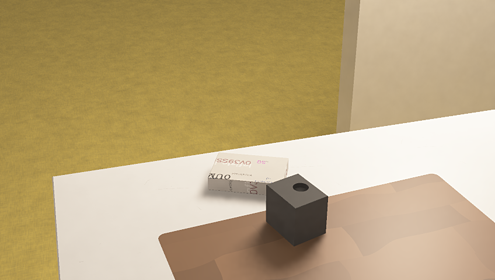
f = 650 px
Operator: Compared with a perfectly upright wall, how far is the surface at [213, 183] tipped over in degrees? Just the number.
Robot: 0
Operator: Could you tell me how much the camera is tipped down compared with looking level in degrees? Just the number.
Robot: 29
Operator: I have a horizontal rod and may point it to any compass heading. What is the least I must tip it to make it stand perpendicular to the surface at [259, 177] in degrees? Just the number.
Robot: 90
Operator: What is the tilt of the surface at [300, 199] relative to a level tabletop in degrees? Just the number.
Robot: 0
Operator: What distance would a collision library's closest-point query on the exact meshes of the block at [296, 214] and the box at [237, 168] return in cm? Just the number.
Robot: 4
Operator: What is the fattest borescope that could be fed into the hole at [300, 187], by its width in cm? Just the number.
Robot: 2
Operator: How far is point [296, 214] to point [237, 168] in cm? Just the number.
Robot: 18
